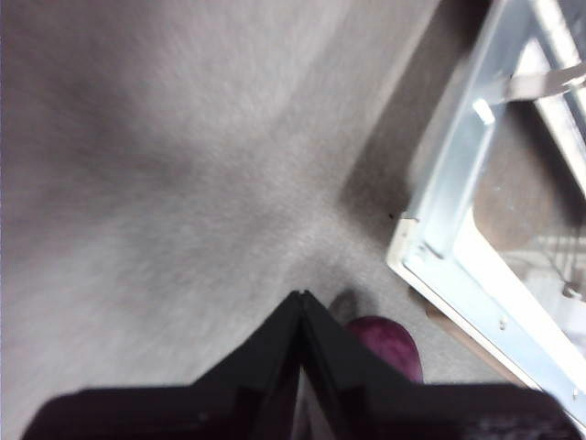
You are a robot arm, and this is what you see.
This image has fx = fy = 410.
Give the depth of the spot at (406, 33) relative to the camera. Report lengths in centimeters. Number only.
23.4
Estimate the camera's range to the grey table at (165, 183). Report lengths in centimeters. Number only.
16.0
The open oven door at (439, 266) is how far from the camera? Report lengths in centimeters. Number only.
17.3
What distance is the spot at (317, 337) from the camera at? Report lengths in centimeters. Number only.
9.7
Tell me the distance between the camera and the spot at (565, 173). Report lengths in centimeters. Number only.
35.9
